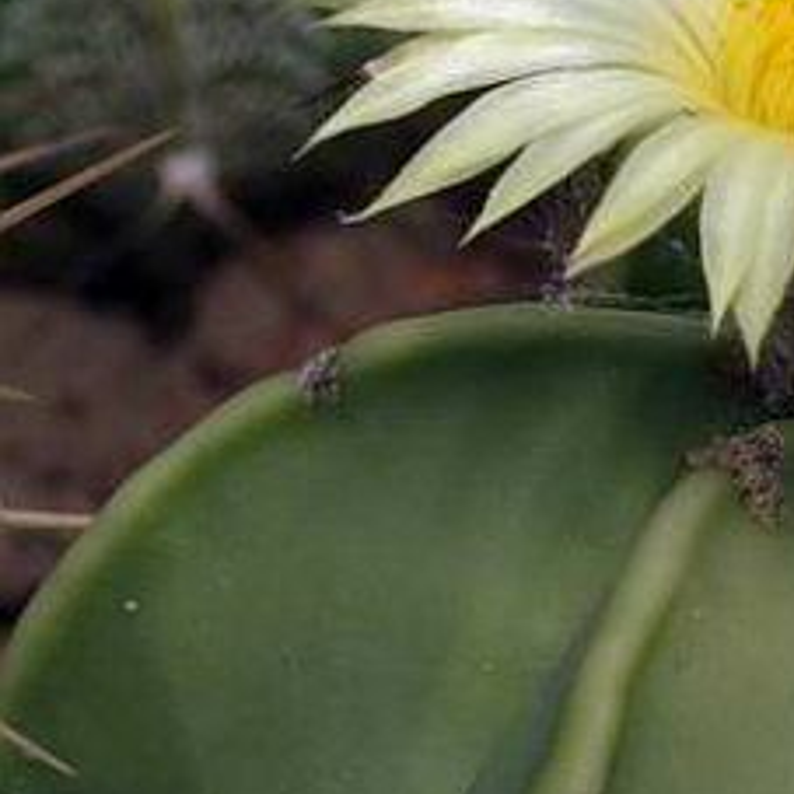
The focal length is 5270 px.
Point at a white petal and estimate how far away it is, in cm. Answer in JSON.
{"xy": [456, 71], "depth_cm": 27.1}
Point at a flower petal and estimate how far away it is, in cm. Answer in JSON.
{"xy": [501, 131], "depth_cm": 26.8}
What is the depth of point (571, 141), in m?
0.268
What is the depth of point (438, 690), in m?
0.278
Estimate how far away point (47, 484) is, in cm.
39.4
